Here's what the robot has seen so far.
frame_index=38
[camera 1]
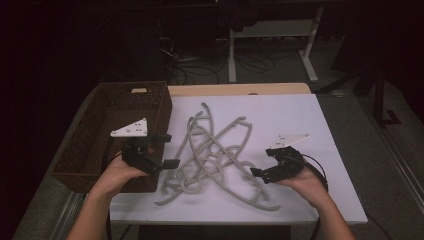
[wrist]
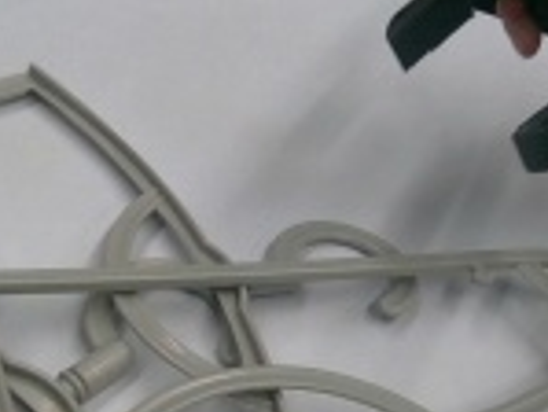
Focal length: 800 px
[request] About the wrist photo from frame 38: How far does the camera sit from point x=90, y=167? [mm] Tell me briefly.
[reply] Approximately 373 mm.
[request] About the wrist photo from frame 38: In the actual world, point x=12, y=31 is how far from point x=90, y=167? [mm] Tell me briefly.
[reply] Roughly 124 mm.
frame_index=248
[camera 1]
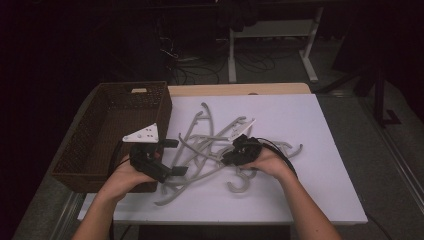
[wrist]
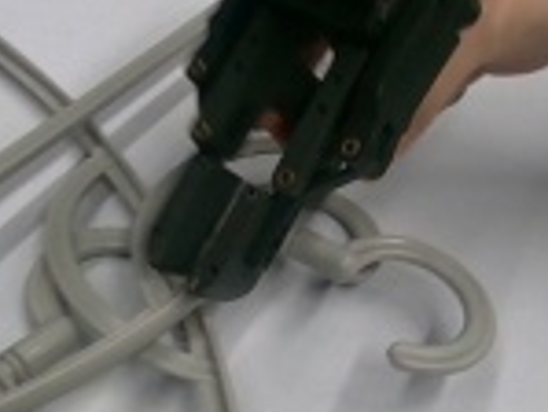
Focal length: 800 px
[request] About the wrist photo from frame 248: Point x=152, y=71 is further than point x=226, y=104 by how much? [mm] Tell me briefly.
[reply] 127 mm more distance.
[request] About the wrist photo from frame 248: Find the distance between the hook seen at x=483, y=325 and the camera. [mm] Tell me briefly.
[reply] 293 mm or so.
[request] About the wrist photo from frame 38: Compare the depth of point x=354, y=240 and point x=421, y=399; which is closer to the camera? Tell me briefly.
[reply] Point x=421, y=399.
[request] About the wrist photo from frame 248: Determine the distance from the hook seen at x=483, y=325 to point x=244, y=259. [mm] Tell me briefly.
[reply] Around 99 mm.
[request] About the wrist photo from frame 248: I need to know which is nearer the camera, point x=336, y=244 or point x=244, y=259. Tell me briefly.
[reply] Looks like point x=244, y=259.
